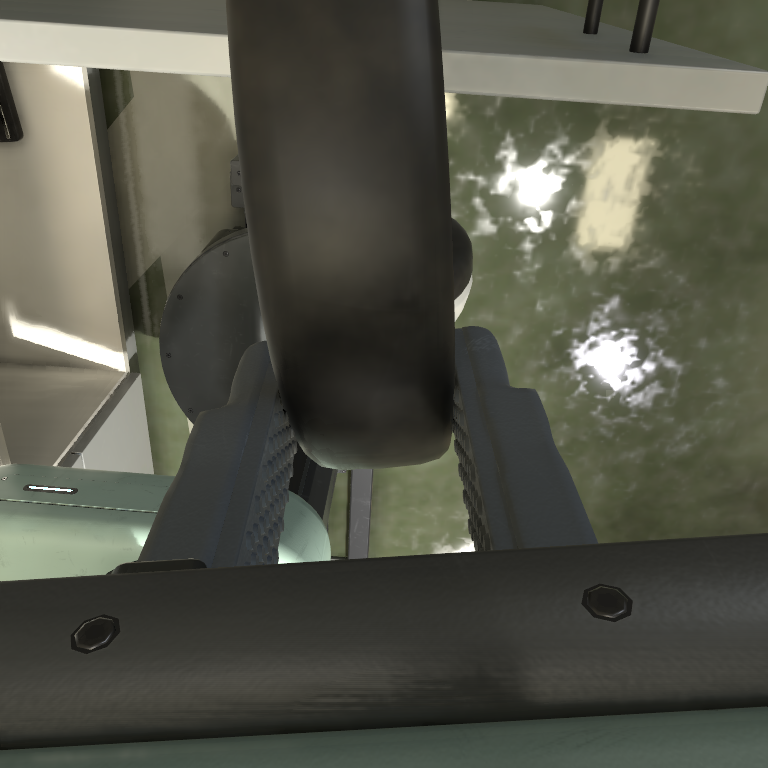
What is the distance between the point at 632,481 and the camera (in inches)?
56.41

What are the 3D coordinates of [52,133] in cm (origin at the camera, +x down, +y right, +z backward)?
(-37.6, -49.8, -107.1)

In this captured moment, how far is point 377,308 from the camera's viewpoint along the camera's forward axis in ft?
0.399

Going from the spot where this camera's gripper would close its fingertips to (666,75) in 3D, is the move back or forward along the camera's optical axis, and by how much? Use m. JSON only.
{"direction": "forward", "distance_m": 0.149}

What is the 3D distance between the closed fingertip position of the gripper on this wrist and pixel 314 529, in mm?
454

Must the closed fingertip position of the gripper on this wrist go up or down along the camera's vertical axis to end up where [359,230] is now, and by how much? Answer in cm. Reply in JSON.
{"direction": "up", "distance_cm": 2.2}

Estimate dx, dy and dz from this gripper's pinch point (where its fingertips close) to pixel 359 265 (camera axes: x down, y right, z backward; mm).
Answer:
(-17, -1, 46)

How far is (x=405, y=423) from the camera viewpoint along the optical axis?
0.470ft

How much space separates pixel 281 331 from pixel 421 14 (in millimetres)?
56

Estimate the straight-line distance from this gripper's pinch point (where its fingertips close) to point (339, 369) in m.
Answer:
0.035

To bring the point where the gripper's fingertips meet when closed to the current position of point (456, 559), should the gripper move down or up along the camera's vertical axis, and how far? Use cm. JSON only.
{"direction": "down", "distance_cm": 2.1}

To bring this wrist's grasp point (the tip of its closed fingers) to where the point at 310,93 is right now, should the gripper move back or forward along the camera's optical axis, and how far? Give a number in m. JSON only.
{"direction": "back", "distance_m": 0.053}

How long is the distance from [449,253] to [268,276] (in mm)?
31

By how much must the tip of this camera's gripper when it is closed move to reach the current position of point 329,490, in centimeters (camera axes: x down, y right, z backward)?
(15.1, -7.3, -82.9)

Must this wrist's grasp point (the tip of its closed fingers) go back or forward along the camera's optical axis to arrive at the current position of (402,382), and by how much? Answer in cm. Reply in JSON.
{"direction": "back", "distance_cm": 3.1}

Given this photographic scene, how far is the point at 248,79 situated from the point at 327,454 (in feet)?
0.256

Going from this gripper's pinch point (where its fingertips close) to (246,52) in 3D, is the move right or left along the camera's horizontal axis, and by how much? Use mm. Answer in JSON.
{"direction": "left", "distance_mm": 19}

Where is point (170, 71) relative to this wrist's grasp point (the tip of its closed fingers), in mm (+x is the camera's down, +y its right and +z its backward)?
(-140, -94, -161)

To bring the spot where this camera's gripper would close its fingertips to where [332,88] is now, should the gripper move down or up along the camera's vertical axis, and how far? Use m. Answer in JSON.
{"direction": "up", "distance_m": 0.043}

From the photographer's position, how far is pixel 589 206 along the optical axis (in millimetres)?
1164
